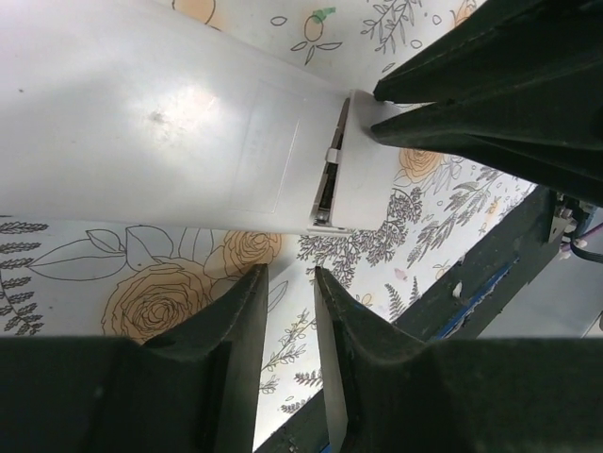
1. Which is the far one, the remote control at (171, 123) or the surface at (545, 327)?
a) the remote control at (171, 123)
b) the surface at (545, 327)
b
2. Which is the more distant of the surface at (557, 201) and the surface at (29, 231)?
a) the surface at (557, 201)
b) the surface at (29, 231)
a
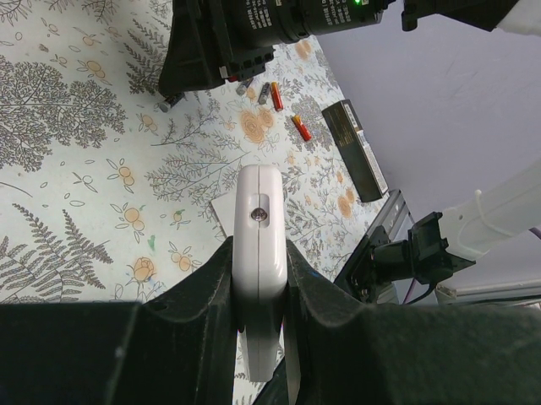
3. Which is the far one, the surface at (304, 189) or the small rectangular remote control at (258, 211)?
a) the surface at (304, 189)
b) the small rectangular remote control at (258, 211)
a
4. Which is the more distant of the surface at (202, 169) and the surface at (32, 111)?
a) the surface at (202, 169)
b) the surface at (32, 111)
a
